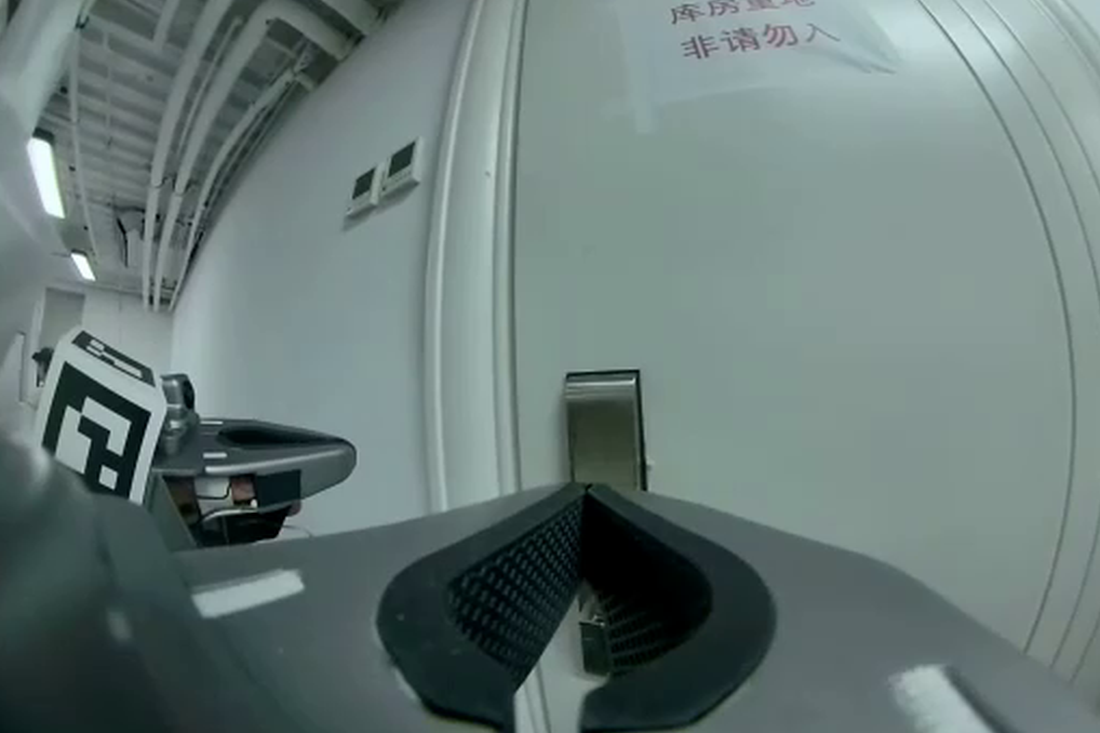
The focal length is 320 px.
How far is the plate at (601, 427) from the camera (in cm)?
28.7
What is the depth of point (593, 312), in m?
0.297
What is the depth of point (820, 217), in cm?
23.1
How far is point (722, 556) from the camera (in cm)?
6.3
